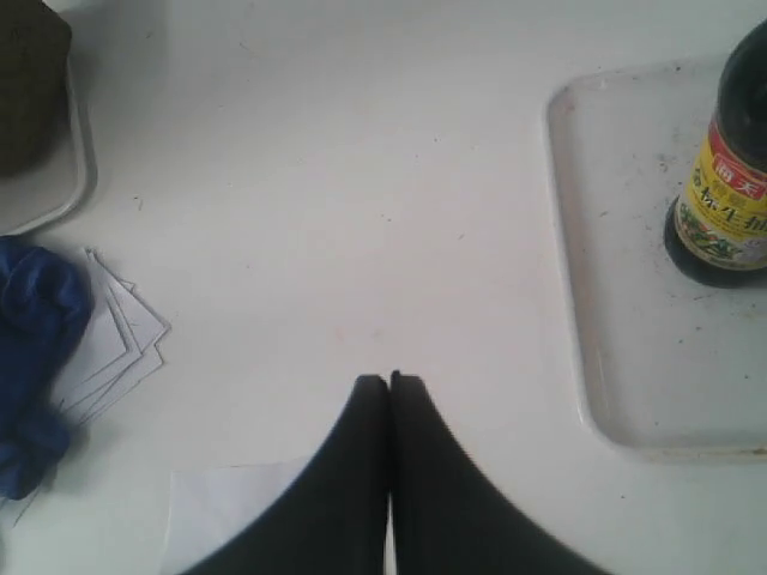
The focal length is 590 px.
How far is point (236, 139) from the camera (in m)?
0.490
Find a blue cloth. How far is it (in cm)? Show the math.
Location: (43, 292)
Edge pixels: (46, 250), (46, 471)
Size in pixels = 471 - 250 = 221 px
True size ≈ 16.6 cm
Depth = focal length × true size / size in pixels = 590 × 16.6 / 221 = 44.3 cm
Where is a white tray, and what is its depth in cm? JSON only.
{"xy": [672, 358], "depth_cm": 34.4}
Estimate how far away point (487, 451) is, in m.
0.347
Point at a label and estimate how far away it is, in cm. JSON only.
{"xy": [723, 203], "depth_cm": 27.5}
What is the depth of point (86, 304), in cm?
45.0
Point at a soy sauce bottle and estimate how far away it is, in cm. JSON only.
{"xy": [714, 232], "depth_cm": 29.9}
